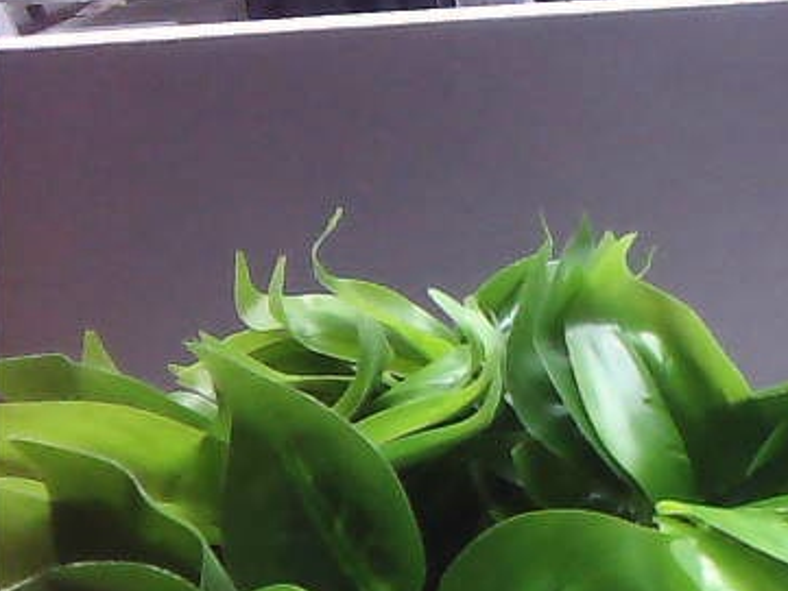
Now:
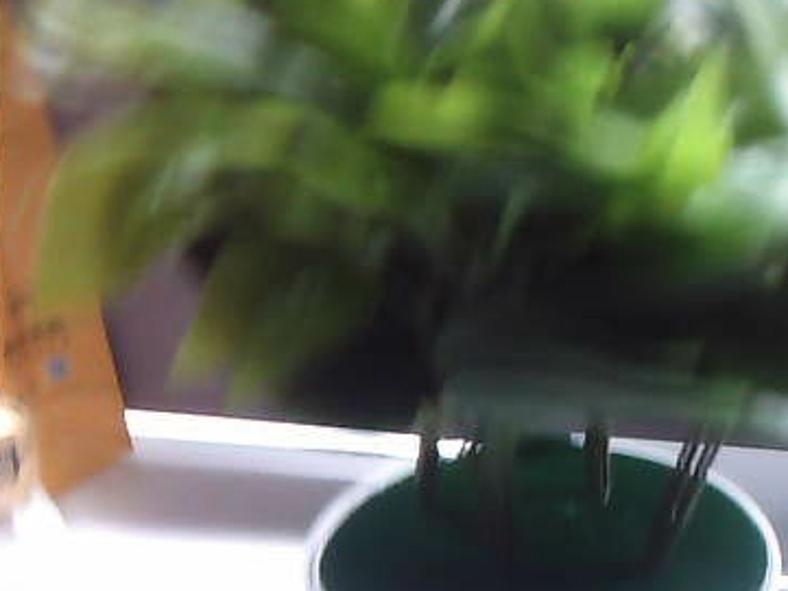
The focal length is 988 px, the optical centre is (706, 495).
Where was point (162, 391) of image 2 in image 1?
hidden
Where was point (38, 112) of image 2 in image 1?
out of view
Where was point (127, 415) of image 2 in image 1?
out of view
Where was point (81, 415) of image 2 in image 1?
out of view
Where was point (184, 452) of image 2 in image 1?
out of view
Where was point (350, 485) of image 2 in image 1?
out of view
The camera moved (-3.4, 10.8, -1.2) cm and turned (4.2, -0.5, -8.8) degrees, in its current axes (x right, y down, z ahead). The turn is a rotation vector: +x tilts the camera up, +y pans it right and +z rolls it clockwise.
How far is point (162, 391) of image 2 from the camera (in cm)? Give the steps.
Same point in image 1: hidden, so can't triangulate
Depth ≈ 63.9 cm
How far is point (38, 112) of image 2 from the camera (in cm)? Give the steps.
Same point in image 1: out of view, so can't triangulate
Depth ≈ 54.4 cm
